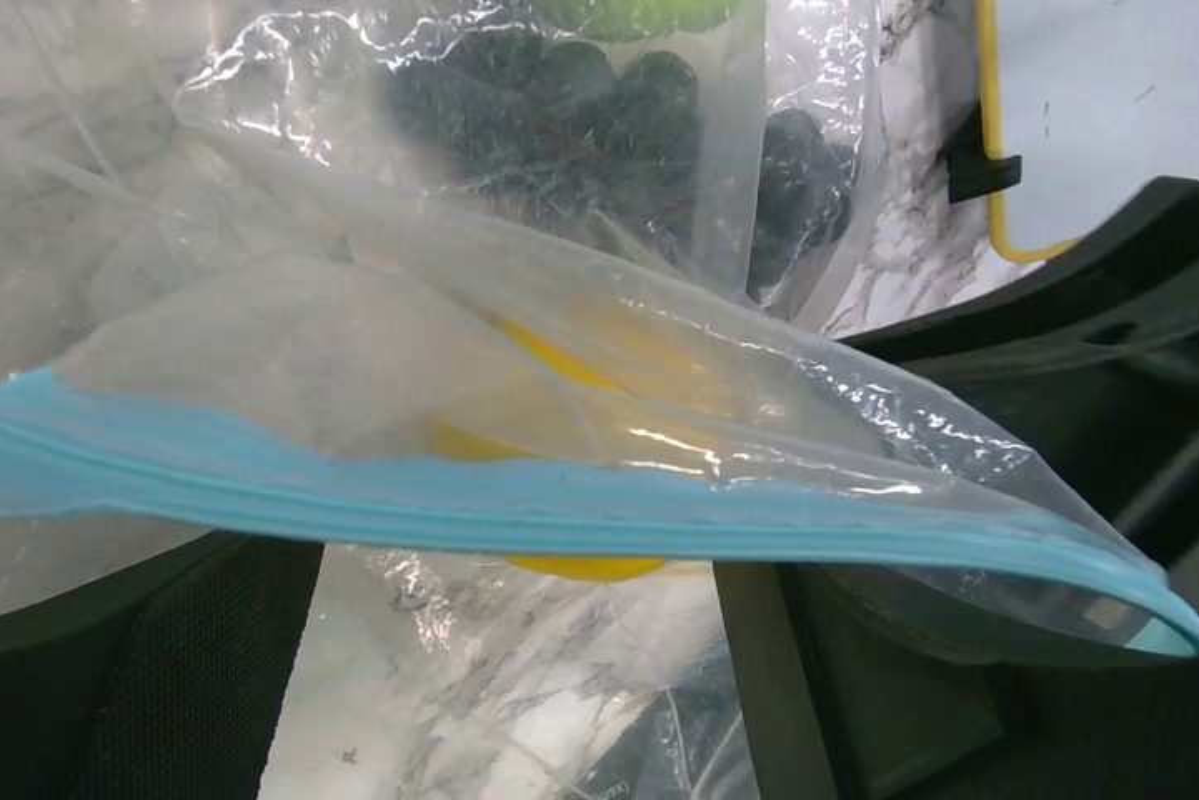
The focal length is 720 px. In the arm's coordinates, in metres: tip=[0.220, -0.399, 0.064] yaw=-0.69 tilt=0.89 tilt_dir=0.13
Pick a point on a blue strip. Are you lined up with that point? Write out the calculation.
Blue strip: pixel (47, 450)
Going straight down, the gripper lands at: (391, 439)
Gap right in the image ≈ -0.075 m
Gap up in the image ≈ 0.021 m
Image right, in the arm's axes = (cos(yaw), sin(yaw)) = (cos(-0.69), sin(-0.69)) = (0.771, -0.637)
Image up, in the arm's axes = (-sin(yaw), cos(yaw)) = (0.637, 0.771)
Move = gap right · image right + gap up · image up = -0.075 · (0.771, -0.637) + 0.021 · (0.637, 0.771) = (-0.044, 0.064) m
Target = tip + move = (0.220, -0.399) + (-0.044, 0.064) = (0.176, -0.335) m
Length of the move = √((-0.044)² + 0.064²) = 0.078 m
Lined up (within 0.02 m)? 0.078 ≥ 0.02, so no
